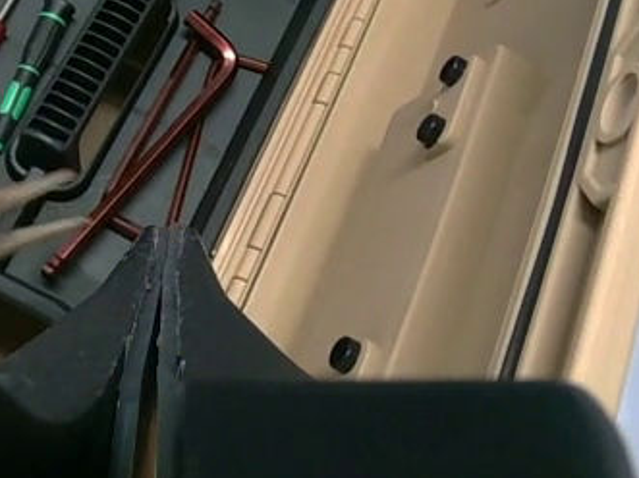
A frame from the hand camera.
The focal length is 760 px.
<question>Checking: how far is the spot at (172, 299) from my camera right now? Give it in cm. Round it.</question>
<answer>10 centimeters.</answer>
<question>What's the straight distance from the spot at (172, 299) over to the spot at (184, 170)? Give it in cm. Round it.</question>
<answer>33 centimeters.</answer>
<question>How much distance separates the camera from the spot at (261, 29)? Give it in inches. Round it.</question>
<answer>18 inches.</answer>
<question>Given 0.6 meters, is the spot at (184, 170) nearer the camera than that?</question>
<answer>Yes.</answer>
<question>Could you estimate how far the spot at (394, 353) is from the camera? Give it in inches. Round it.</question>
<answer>10 inches.</answer>
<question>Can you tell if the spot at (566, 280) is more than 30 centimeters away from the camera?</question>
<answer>No.</answer>
